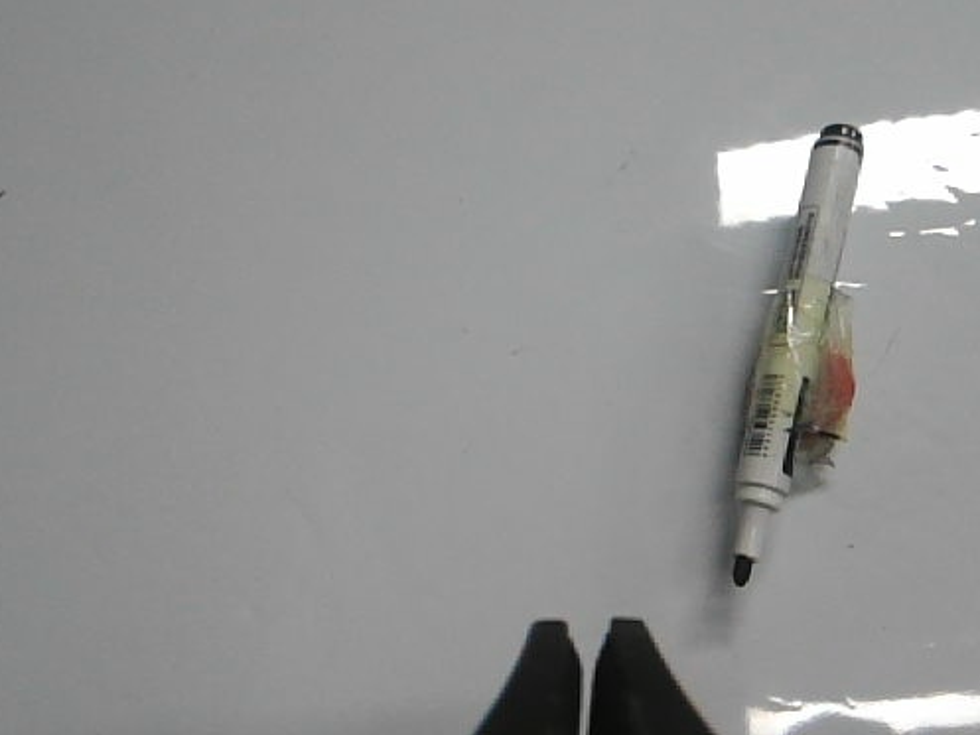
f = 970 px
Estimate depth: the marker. 26.2 centimeters
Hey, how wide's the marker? 1.6 centimeters
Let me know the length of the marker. 13.5 centimeters
